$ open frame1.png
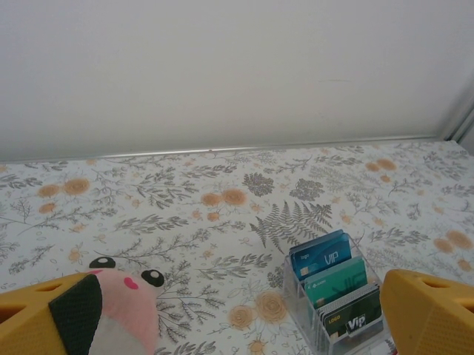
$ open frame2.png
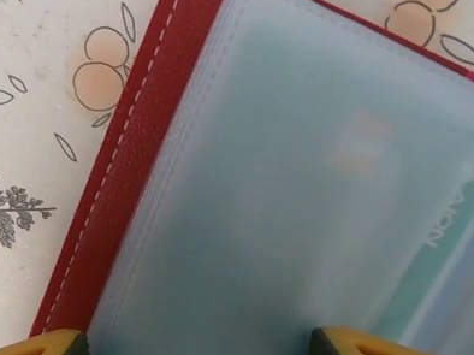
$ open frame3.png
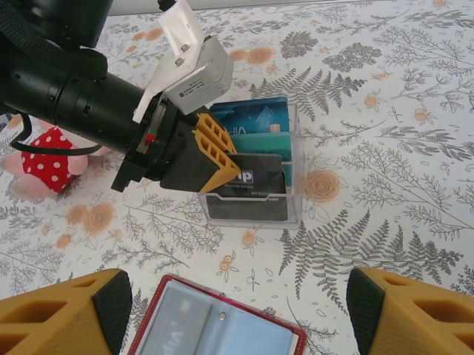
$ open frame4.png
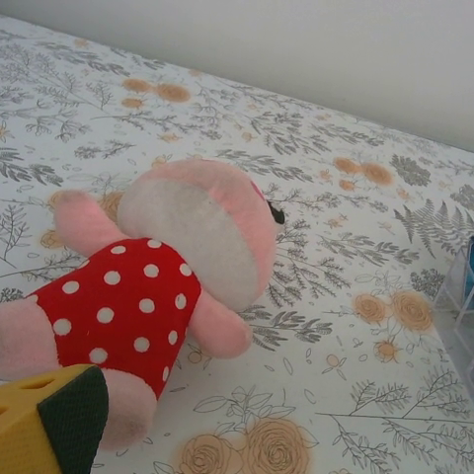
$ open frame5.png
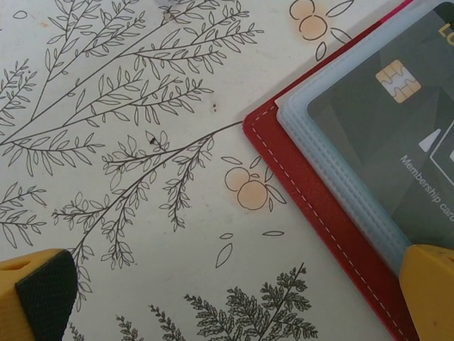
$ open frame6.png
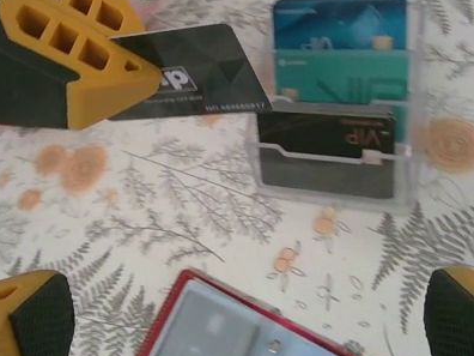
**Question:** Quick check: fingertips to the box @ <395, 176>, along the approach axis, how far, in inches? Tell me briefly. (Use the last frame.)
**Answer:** 6.8 inches along the approach axis.

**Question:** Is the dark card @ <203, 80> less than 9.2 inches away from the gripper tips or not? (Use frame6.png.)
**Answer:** Yes

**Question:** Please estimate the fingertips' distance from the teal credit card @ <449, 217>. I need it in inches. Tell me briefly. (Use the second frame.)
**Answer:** Estimated at 2.1 inches.

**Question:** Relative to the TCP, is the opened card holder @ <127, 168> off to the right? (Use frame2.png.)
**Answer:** No

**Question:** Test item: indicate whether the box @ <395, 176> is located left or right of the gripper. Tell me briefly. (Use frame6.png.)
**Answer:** Looks like right.

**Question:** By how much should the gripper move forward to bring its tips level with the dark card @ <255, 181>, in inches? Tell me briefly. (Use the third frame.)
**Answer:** 7.5 inches along the approach axis.

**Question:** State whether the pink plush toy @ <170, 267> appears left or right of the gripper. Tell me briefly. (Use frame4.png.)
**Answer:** Easy: left.

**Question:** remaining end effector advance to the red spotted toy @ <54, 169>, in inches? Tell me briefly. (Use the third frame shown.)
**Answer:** Looks like 11.6 inches.

